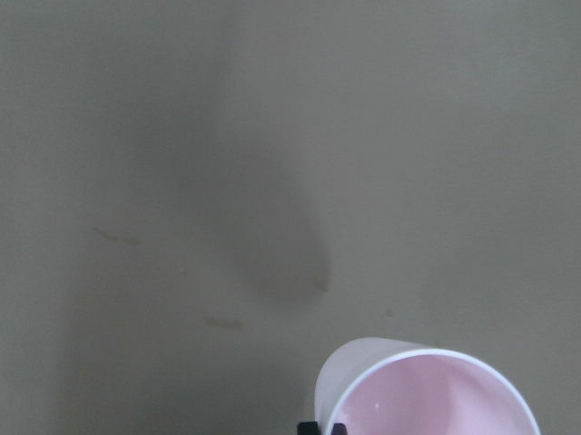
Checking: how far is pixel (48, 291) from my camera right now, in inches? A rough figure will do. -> about 11 in
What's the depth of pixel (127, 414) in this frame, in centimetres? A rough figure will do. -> about 28 cm
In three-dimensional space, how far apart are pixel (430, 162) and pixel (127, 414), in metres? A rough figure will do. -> about 0.26 m
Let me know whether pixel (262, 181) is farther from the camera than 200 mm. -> yes
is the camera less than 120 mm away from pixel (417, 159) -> no
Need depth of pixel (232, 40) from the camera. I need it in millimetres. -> about 275 mm
